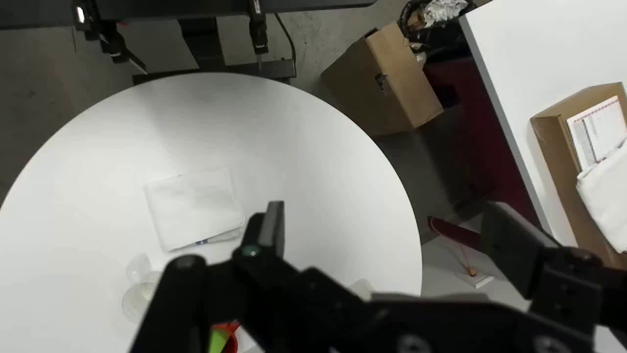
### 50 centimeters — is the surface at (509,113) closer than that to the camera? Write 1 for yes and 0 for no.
0

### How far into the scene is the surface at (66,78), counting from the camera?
roughly 141.8 centimeters

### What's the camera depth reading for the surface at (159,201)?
roughly 72.1 centimeters

